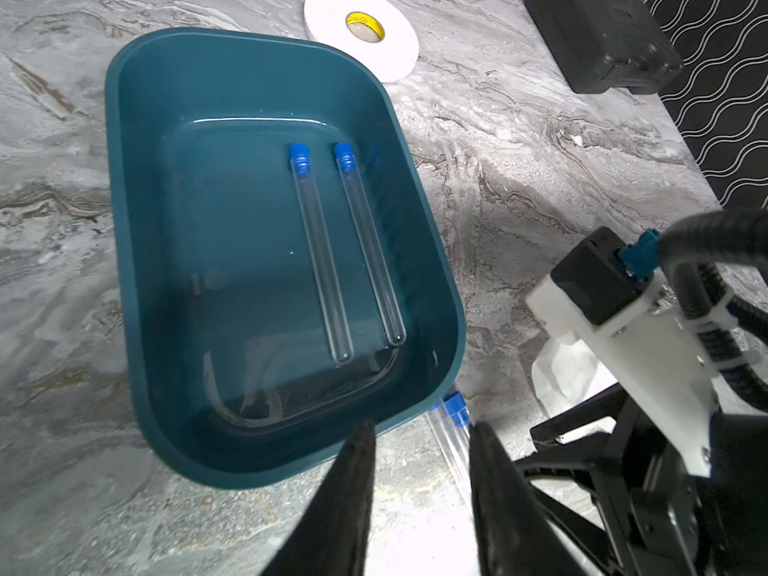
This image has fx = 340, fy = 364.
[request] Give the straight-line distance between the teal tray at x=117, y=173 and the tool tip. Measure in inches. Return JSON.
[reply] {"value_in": 7.2}
